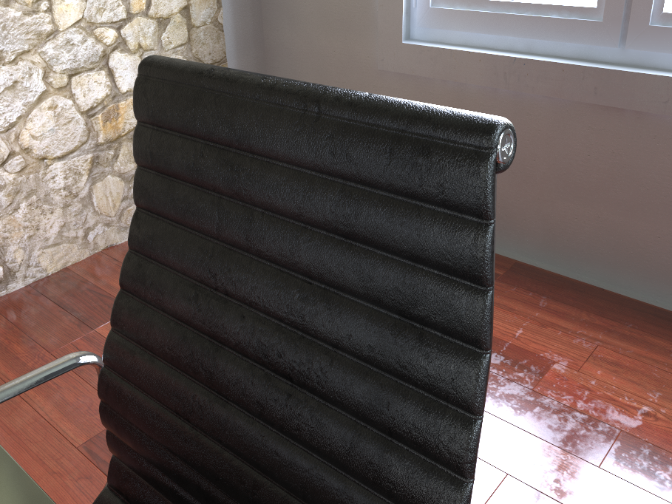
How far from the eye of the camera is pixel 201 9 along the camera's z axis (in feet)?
8.03

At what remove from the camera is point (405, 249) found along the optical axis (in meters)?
0.52

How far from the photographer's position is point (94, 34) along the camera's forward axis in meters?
2.15

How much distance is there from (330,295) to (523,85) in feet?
5.62

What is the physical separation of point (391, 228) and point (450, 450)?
179mm

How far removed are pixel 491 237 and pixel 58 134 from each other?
2031 mm

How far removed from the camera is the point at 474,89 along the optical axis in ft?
7.25

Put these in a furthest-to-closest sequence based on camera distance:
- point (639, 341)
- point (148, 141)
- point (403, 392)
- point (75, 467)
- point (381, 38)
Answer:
point (381, 38) > point (639, 341) > point (75, 467) > point (148, 141) > point (403, 392)

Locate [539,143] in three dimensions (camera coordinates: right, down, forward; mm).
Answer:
(667, -356, 2140)

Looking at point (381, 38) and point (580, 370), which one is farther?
point (381, 38)

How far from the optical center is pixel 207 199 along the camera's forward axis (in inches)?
26.1

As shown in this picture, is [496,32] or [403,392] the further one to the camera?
[496,32]

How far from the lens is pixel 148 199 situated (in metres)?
0.72

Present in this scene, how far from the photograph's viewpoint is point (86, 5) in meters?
2.10

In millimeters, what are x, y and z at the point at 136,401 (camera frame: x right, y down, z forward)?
(-231, 173, 769)

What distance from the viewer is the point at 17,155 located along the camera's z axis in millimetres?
2084

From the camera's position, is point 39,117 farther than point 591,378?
Yes

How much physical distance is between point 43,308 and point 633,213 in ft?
6.20

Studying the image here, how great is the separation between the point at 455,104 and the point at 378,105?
1.87 meters

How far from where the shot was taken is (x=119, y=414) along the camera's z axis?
0.81 meters

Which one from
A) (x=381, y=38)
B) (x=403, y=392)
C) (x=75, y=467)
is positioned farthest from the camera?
(x=381, y=38)

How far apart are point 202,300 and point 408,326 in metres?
0.25

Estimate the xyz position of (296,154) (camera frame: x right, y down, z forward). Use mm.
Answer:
(-34, -84, 562)
